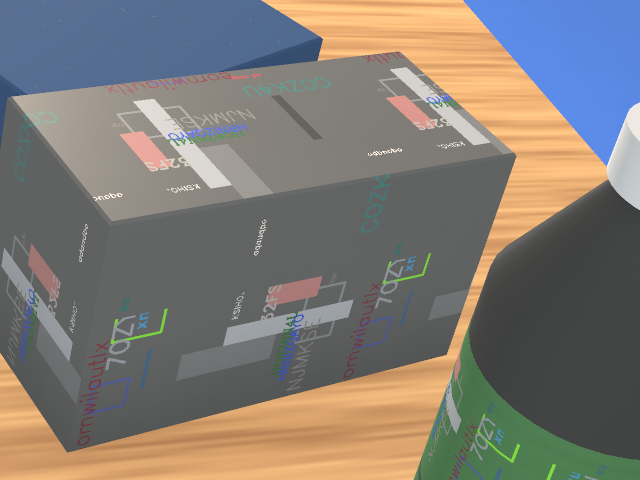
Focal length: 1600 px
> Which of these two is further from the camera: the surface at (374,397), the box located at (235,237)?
The surface at (374,397)
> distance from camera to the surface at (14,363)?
17.9 in
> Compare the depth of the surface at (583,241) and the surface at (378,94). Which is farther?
The surface at (378,94)
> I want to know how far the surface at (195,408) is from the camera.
17.9 in
